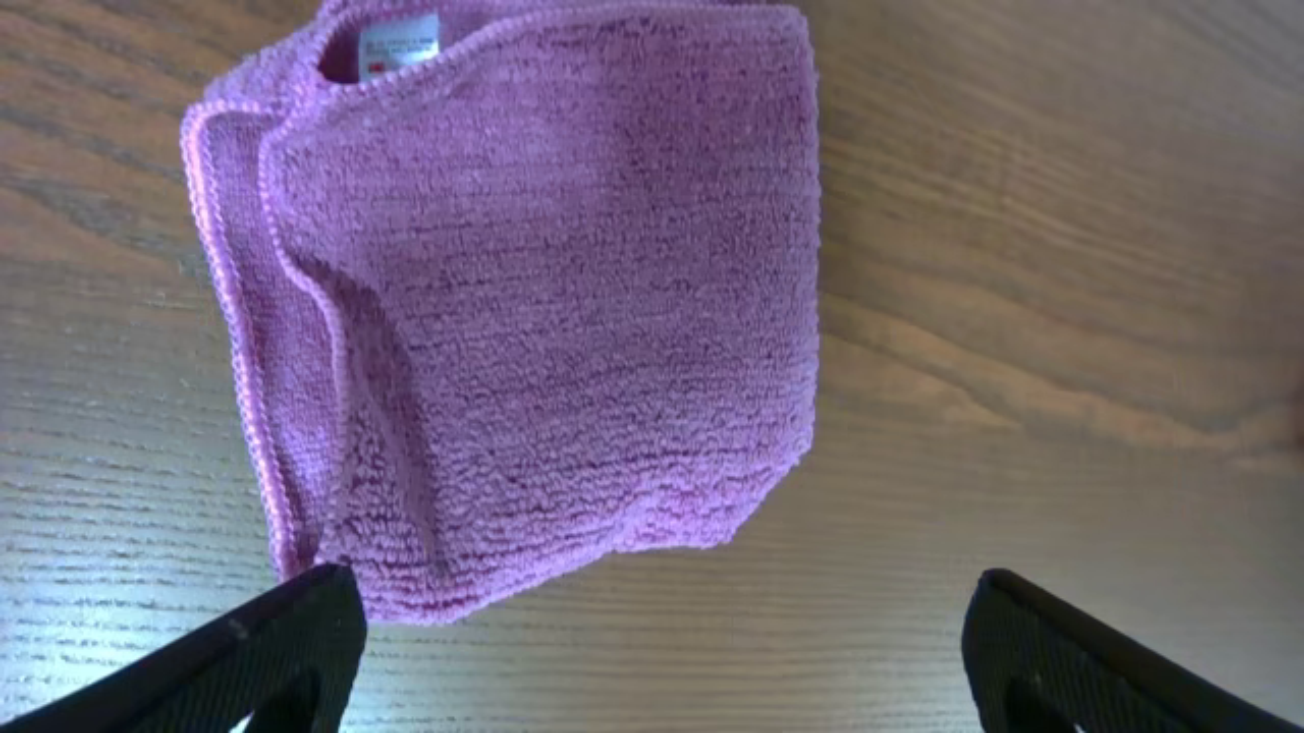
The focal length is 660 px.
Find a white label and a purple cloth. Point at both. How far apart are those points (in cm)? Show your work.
White label: pixel (400, 37), depth: about 14.8 cm
Purple cloth: pixel (542, 306), depth: about 16.1 cm
Difference in the image plane: about 6.7 cm
Depth difference = 16.1 - 14.8 = 1.3 cm
Distance = sqrt(difference in the image plane^2 + depth difference^2) = sqrt(6.7^2 + 1.3^2) = 6.8 cm
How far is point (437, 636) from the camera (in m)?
0.18
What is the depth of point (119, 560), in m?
0.16
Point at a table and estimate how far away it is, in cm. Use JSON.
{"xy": [1060, 243], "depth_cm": 27.0}
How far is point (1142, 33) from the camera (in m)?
0.28
